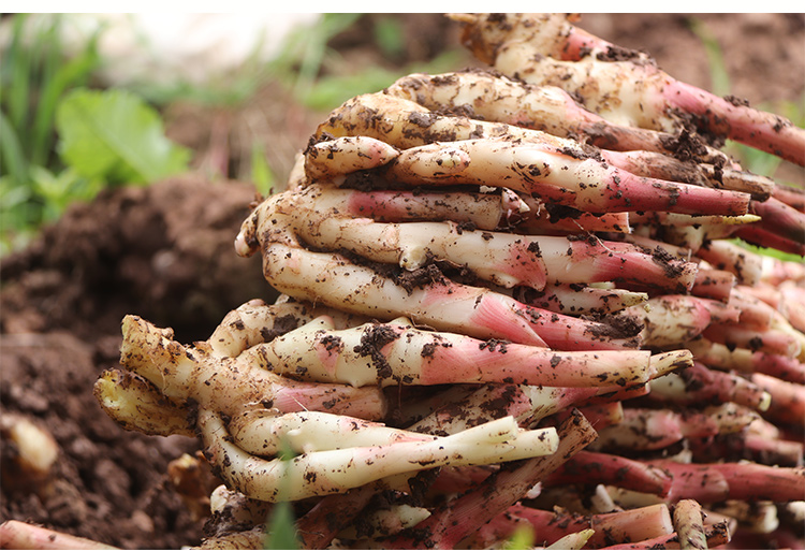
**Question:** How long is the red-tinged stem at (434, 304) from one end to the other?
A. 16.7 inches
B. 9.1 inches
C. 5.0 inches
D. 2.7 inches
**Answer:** C

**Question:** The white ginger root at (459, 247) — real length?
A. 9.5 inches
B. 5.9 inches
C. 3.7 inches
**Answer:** B

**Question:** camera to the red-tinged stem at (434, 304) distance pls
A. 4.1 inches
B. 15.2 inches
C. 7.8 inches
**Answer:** B

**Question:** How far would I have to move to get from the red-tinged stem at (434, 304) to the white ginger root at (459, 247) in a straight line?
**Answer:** 0.8 inches

